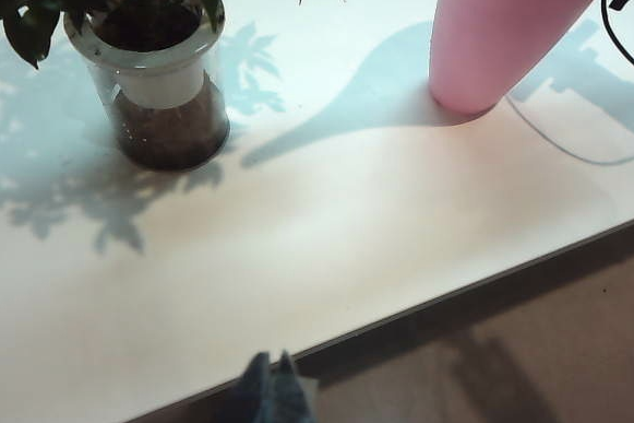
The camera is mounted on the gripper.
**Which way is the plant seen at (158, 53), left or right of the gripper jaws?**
left

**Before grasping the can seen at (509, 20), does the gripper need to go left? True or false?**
false

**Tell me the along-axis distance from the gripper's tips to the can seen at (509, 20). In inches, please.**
about 12.9 in

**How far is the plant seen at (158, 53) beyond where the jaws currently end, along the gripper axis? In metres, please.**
about 0.272 m

